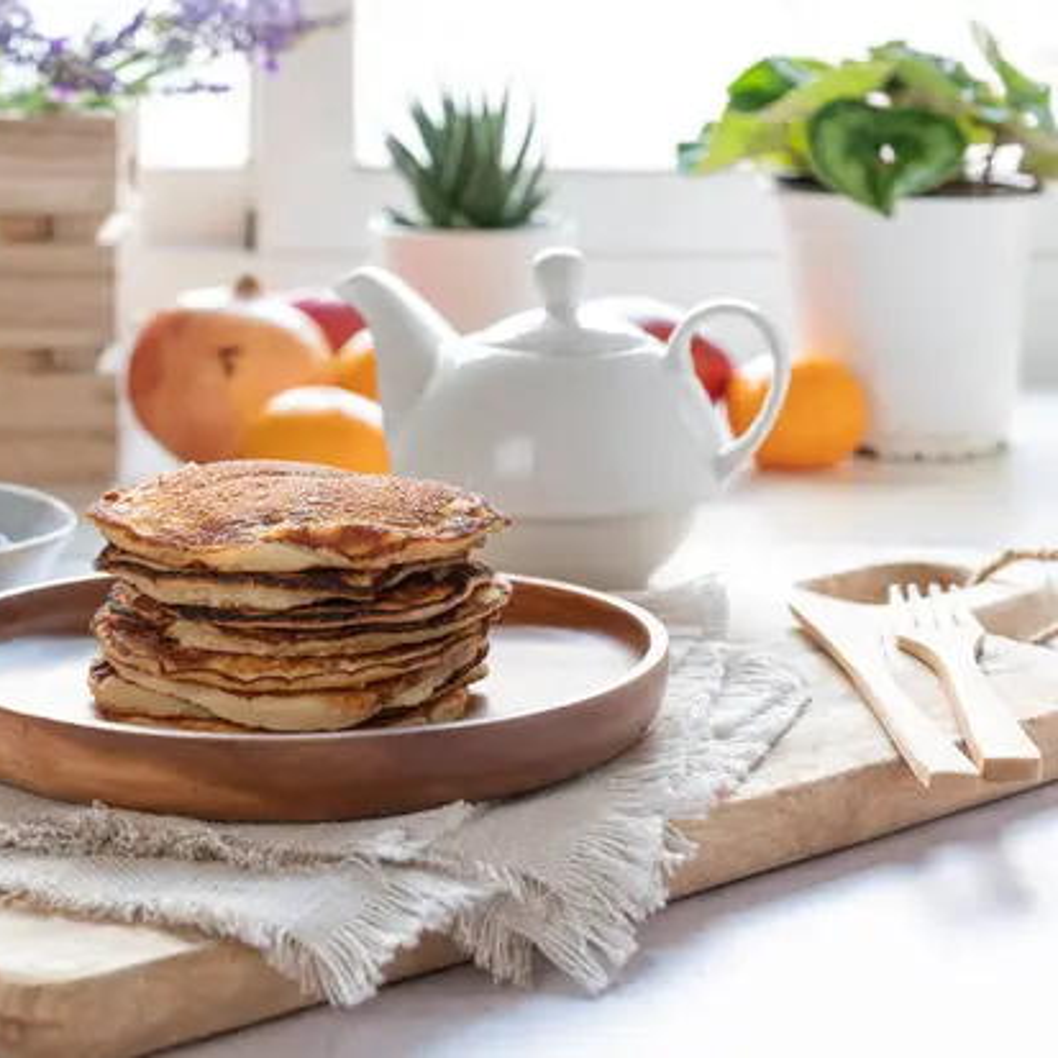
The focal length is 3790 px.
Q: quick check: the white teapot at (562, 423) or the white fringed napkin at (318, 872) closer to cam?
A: The white fringed napkin.
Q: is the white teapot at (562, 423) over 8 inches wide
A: No.
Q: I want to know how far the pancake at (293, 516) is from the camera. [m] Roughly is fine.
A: 1.11 metres.
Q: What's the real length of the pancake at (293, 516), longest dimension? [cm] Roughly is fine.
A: 12 centimetres.
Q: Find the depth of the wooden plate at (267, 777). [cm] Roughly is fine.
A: 107 centimetres.
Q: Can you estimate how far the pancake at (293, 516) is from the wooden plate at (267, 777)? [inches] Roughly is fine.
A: 3 inches.
